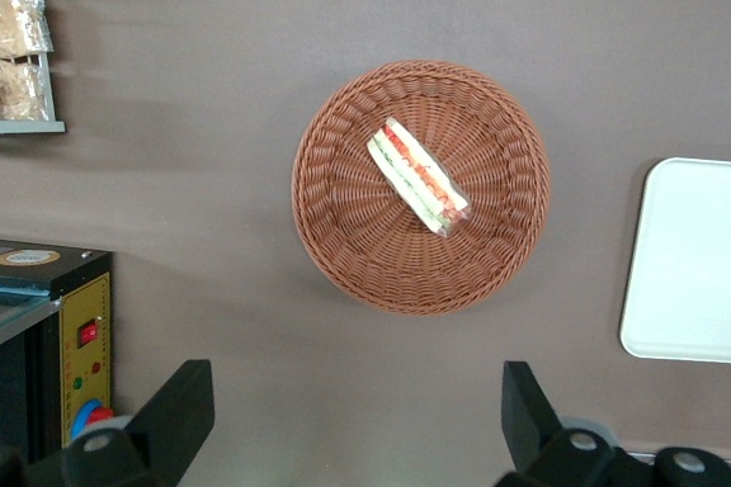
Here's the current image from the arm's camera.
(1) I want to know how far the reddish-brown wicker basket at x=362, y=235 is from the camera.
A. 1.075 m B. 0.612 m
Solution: B
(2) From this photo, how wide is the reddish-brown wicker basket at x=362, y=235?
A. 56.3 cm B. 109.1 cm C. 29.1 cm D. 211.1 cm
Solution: C
